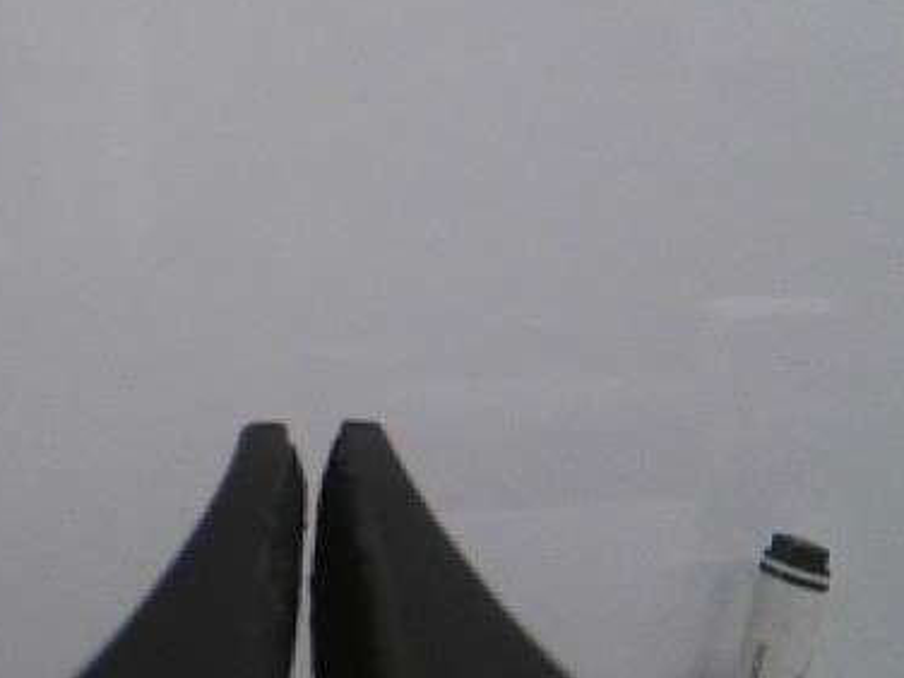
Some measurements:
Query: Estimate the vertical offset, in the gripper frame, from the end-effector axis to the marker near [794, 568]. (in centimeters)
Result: The gripper should go 10.6 cm down.
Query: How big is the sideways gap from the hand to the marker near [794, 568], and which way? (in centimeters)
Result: I'd say 11.1 cm to the right.
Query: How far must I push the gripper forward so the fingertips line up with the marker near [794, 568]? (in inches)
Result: About 4.8 in, forward only.
